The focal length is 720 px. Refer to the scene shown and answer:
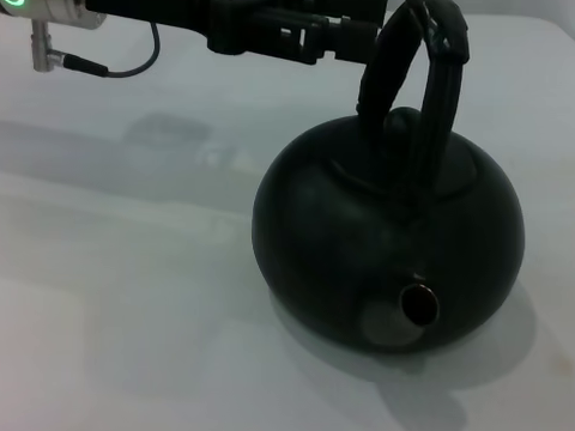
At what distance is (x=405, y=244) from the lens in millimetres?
291

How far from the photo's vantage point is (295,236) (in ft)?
1.035

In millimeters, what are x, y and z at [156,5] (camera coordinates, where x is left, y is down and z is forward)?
(60, -96, 333)

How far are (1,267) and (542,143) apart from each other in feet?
1.199

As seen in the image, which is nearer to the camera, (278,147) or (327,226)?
(327,226)

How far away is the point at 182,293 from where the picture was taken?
14.40 inches

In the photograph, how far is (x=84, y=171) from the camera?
0.444m

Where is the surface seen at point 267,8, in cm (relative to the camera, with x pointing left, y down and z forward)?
(0.9, -9.3, 32.7)

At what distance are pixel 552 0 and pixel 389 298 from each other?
53.2 centimetres

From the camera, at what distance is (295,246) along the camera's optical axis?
0.315 metres

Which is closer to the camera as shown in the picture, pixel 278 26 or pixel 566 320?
pixel 278 26

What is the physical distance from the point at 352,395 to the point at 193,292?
0.320ft

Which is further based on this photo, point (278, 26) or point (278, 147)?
point (278, 147)

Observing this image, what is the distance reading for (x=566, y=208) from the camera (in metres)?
0.452

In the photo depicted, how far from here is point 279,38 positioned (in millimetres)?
327

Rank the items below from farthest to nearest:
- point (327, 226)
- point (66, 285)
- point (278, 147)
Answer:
point (278, 147)
point (66, 285)
point (327, 226)

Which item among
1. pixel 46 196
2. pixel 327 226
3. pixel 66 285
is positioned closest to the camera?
pixel 327 226

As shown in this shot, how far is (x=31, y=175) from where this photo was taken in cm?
43.8

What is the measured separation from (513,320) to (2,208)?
28.2 centimetres

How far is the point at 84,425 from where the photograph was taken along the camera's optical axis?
0.300m

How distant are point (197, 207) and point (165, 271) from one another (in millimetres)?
58

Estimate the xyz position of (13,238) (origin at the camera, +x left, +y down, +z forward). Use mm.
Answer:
(145, 12, 390)

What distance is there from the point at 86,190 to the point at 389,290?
225 millimetres
